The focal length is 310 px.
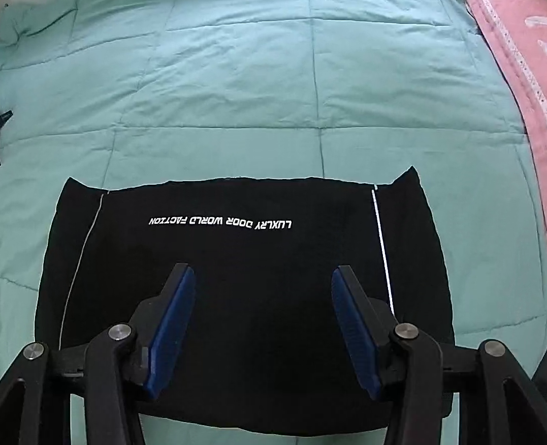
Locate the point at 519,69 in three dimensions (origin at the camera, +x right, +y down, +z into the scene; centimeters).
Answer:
(48.6, -28.3, 42.8)

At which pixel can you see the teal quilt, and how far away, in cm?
(246, 56), 56.1 cm

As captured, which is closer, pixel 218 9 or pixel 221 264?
pixel 221 264

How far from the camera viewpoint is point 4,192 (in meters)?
0.507

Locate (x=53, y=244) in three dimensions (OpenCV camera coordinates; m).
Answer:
(-0.302, 0.037, 0.363)

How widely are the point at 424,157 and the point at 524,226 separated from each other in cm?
19.4

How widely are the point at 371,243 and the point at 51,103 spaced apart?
741mm

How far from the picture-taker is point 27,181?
1.663 ft

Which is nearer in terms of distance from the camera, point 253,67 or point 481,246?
point 481,246

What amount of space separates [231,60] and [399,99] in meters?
0.327

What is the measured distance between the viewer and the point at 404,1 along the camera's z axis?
0.584 metres

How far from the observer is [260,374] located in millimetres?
312

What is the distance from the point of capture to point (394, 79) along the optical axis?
0.495m

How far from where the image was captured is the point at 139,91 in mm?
557

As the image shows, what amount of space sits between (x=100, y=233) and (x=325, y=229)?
0.293 metres

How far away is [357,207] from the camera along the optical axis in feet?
1.277

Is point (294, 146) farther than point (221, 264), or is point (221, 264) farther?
point (294, 146)

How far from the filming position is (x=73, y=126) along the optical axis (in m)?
0.545
